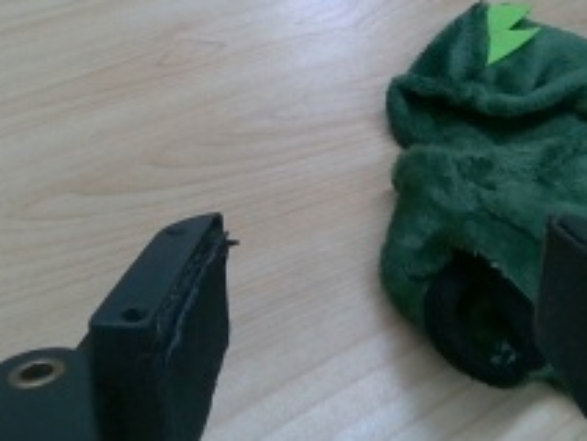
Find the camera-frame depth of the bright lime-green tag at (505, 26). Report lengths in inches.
About 10.2 in.

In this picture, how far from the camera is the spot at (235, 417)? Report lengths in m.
About 0.180 m.

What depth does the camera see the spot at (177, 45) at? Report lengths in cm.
About 27.4 cm.

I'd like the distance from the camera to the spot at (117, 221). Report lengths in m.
About 0.219 m.

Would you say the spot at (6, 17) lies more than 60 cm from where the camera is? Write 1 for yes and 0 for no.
0

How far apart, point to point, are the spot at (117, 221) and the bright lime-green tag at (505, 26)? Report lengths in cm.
About 18.3 cm.

